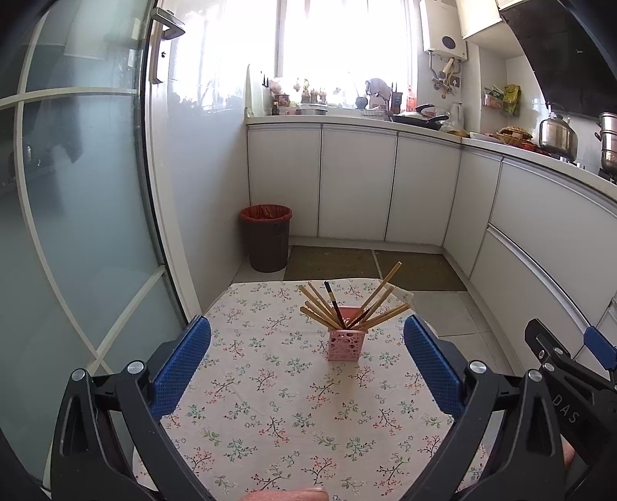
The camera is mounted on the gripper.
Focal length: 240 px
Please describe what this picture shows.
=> The picture shows a kitchen viewed from above a flower-patterned surface, with black and blue gripper fingers in the foreground, pale cabinets along the walls and a bright window at the back.
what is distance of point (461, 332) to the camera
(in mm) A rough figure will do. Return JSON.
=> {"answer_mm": 834}
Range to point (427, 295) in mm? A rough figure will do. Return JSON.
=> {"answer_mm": 1070}
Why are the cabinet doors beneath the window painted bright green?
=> The cabinet doors beneath the window are not bright green; they are white or pale grey.
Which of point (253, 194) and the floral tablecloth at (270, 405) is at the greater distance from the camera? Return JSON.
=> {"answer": "point (253, 194)"}
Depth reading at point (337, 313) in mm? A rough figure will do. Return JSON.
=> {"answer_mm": 433}
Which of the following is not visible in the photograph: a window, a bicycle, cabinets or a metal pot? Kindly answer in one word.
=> Bicycle
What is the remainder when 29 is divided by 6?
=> The remainder is 5.
